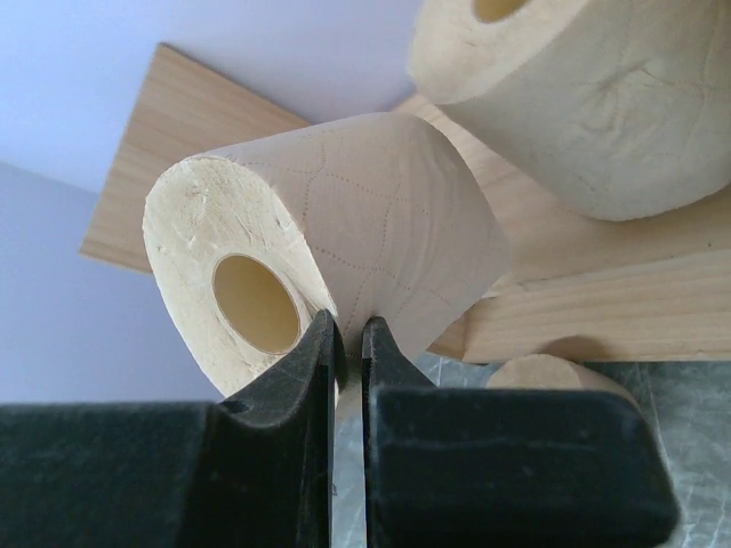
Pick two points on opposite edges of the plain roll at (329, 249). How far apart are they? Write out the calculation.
Physical size ~ 13.8 cm
Edge pixels: (160, 291), (490, 211)
Apparent size = sqrt((490 - 160)**2 + (291 - 211)**2) = 340 px
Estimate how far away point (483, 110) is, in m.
0.157
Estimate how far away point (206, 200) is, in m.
0.146
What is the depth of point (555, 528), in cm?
3.0
